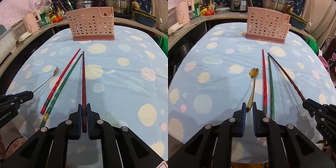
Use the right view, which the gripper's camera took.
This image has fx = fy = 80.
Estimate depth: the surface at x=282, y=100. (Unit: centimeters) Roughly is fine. 17 cm
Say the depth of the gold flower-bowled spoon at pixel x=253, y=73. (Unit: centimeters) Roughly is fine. 20 cm
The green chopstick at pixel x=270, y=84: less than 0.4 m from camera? Yes
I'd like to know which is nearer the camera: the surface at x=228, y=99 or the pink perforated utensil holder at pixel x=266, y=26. The surface at x=228, y=99
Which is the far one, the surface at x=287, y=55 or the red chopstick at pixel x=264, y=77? The surface at x=287, y=55
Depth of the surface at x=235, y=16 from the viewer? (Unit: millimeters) 460 mm
